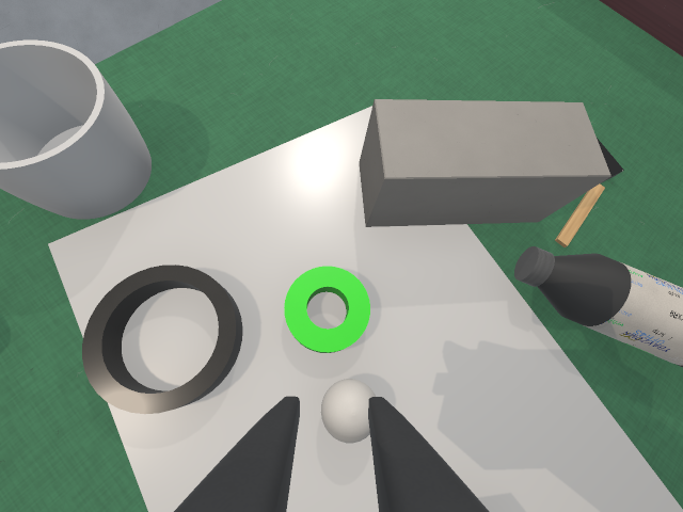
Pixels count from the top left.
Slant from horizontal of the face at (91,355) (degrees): 0
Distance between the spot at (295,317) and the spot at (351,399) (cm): 7.0
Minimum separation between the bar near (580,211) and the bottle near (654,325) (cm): 2.6
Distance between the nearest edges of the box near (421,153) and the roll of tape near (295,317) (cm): 5.0
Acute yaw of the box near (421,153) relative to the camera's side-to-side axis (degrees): 4
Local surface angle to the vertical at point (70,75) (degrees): 1
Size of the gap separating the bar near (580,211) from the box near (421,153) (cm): 2.2
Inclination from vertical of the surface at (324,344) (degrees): 90
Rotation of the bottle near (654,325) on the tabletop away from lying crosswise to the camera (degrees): 23
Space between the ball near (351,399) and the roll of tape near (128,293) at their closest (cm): 7.0
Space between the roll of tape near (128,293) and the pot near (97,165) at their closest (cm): 6.7
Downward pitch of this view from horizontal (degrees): 71
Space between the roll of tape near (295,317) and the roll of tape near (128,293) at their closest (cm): 3.4
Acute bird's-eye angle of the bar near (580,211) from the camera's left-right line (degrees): 49
